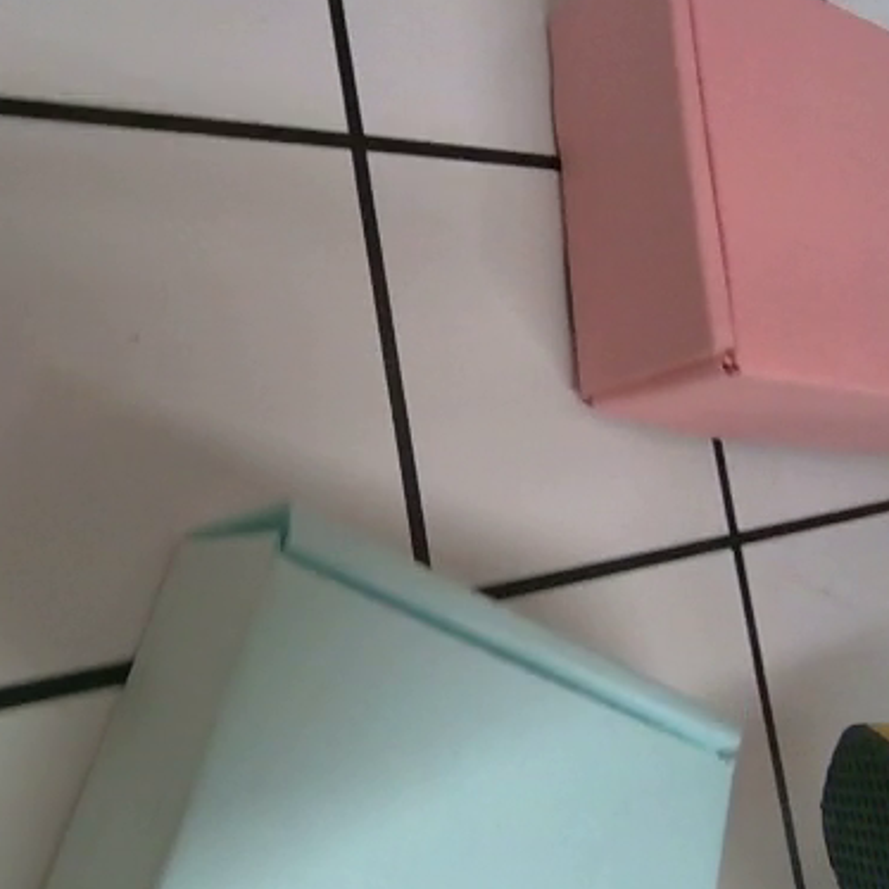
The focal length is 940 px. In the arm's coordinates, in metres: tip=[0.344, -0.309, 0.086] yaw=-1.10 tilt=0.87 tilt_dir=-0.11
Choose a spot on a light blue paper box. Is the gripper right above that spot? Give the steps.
Light blue paper box: pixel (367, 780)
Where the gripper would land: (223, 736)
Offset right in the picture: about 0.022 m
Offset up in the picture: about -0.007 m
Picture right, in the arm's axes = (cos(yaw), sin(yaw)) = (cos(-1.10), sin(-1.10)) = (0.454, -0.891)
Picture up, in the arm's axes = (-sin(yaw), cos(yaw)) = (0.891, 0.454)
Move = offset right * picture right + offset up * picture up = 0.022 * (0.454, -0.891) + (-0.007) * (0.891, 0.454) = (0.004, -0.023) m
New position = tip + move = (0.344, -0.309) + (0.004, -0.023) = (0.348, -0.332) m
Length of the move = sqrt(0.004^2 + (-0.023)^2) = 0.023 m
Lined up (within 0.02 m)? 0.023 >= 0.02, so no
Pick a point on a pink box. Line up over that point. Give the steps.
Pink box: pixel (809, 229)
Where the gripper would land: (223, 736)
Offset right in the picture: about 0.135 m
Offset up in the picture: about 0.103 m
Picture right, in the arm's axes = (cos(yaw), sin(yaw)) = (cos(-1.10), sin(-1.10)) = (0.454, -0.891)
Picture up, in the arm's axes = (-sin(yaw), cos(yaw)) = (0.891, 0.454)
Move = offset right * picture right + offset up * picture up = 0.135 * (0.454, -0.891) + 0.103 * (0.891, 0.454) = (0.153, -0.074) m
New position = tip + move = (0.344, -0.309) + (0.153, -0.074) = (0.497, -0.383) m
Length of the move = sqrt(0.153^2 + (-0.074)^2) = 0.170 m
Lined up before the move (within 0.02 m)? 0.170 >= 0.02, so no
